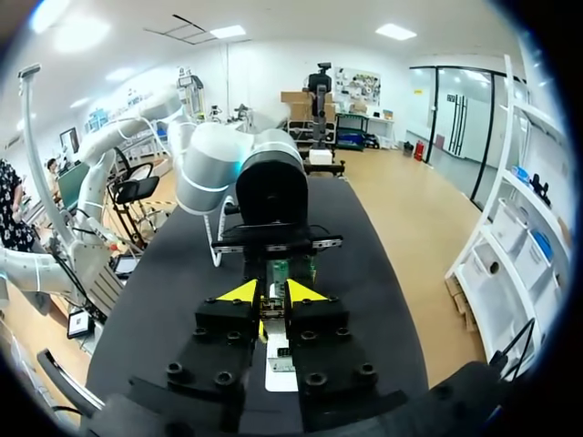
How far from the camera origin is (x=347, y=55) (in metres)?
2.813

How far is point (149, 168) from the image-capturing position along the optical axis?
1.748 metres

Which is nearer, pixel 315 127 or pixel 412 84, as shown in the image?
pixel 315 127

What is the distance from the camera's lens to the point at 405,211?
1.815 meters

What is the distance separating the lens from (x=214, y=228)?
1.822ft

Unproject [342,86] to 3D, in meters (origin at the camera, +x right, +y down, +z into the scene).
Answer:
(1.321, -2.669, 3.281)

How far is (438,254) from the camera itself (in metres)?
1.267

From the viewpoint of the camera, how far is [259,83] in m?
3.196

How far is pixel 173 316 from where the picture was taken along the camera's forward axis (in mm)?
316

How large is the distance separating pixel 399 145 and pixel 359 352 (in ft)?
16.179

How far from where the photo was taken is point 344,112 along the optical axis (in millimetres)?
3528

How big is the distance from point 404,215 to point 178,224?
2045 mm

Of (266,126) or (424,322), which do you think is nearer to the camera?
(424,322)

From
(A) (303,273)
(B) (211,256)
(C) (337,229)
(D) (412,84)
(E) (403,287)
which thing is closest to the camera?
(A) (303,273)

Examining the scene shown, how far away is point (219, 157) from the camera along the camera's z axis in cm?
28.1

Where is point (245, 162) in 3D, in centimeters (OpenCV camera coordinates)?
(-3.3, -4.8, 17.7)

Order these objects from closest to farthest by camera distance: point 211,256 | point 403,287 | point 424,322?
point 211,256, point 424,322, point 403,287

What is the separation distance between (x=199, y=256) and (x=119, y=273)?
0.892 meters

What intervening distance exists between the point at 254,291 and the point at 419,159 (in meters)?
4.532

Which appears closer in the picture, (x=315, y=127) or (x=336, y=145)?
(x=315, y=127)

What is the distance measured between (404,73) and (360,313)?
16.217ft

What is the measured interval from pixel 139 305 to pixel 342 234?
1.840 ft

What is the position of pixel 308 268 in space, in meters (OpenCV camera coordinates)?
(0.026, 0.051, 0.172)
